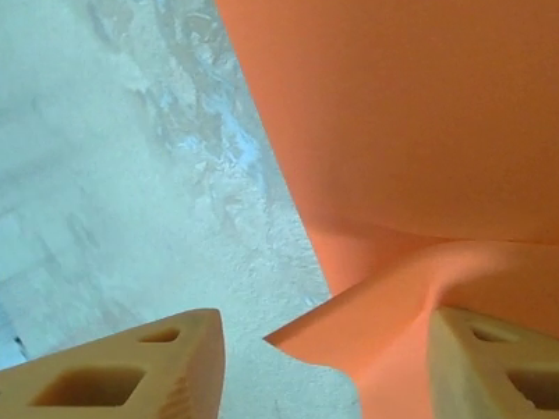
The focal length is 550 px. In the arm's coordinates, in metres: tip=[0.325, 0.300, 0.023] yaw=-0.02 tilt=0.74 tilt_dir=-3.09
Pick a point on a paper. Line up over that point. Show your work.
Paper: pixel (510, 13)
Where the gripper would land: (336, 326)
Offset right in the picture ≈ 0.018 m
Offset up in the picture ≈ 0.057 m
Picture right, in the arm's axes = (cos(yaw), sin(yaw)) = (cos(-0.02), sin(-0.02)) = (1.000, -0.020)
Picture up, in the arm's axes = (-sin(yaw), cos(yaw)) = (0.020, 1.000)
Move = offset right × picture right + offset up × picture up = 0.018 × (1.000, -0.020) + 0.057 × (0.020, 1.000) = (0.019, 0.057) m
New position = tip + move = (0.325, 0.300) + (0.019, 0.057) = (0.344, 0.357) m
Length of the move = √(0.019² + 0.057²) = 0.060 m
Lined up to begin with (within 0.02 m)? 0.060 ≥ 0.02, so no
